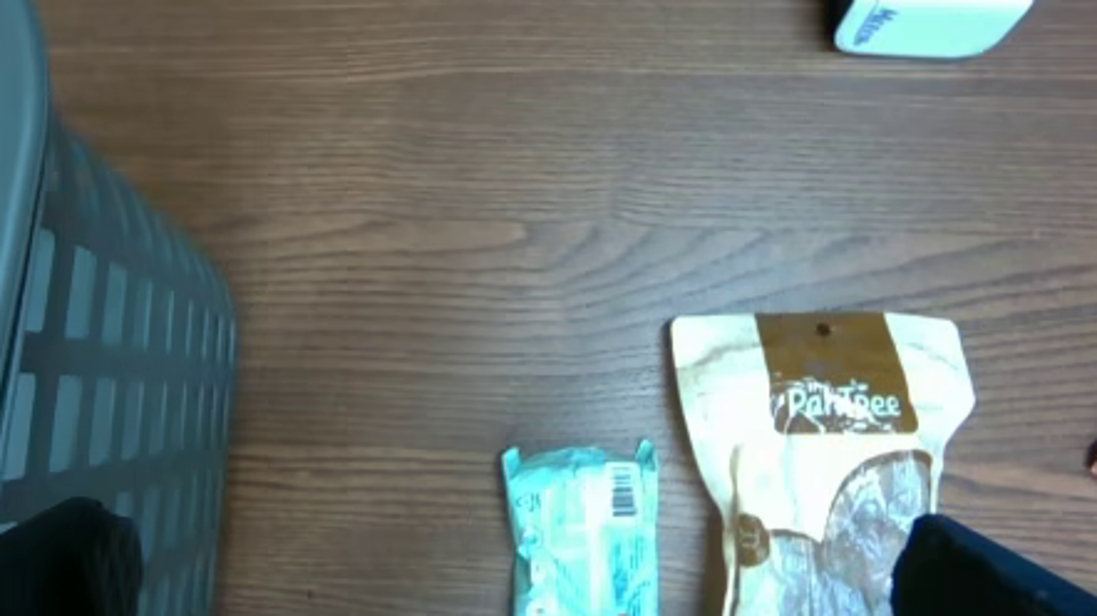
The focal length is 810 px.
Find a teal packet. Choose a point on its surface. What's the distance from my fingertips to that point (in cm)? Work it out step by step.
Where the fingertips would meet: pixel (502, 550), depth ≈ 9.5 cm
Teal packet: pixel (582, 495), depth ≈ 39.5 cm
Forward = object depth - fingertip depth = 39.5 - 9.5 = 30.0 cm
Right of the fingertips ≈ 3.6 cm
Down from the fingertips ≈ 7.9 cm
Total distance = √(forward² + right² + down²) = √(30.0² + 3.6² + 7.9²) = 31.2 cm
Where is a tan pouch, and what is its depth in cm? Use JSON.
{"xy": [830, 396], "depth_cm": 39.0}
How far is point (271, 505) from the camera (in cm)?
41.7
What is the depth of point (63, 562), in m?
0.085
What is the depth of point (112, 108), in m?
0.456
